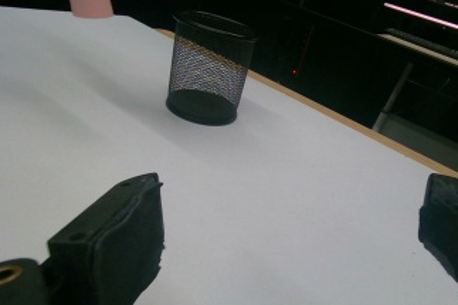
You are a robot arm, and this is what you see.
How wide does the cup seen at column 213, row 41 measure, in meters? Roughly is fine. Somewhere near 0.08 m.
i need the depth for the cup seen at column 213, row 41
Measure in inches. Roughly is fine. Roughly 11 in.
